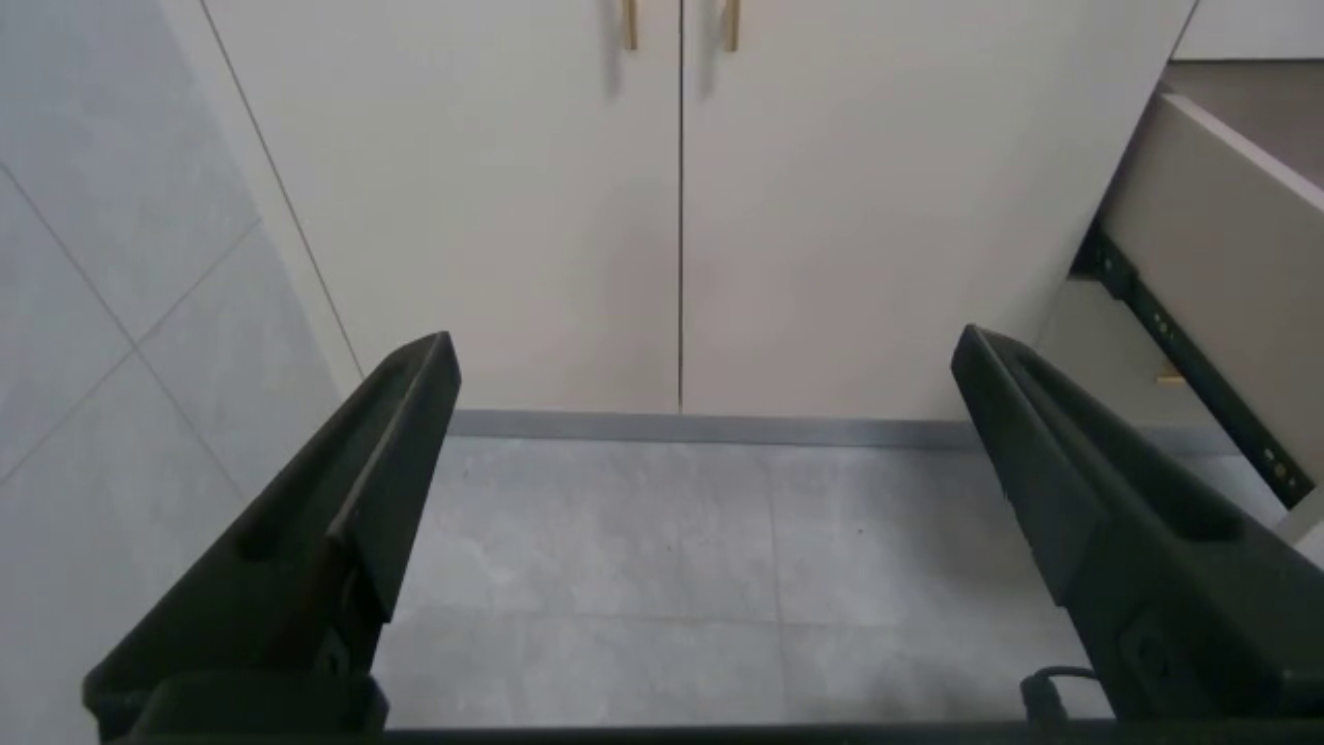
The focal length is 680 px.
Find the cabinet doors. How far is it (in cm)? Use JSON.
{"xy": [830, 207], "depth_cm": 69.9}
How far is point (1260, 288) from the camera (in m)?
0.511
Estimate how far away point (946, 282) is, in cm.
75.7
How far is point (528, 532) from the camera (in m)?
0.910
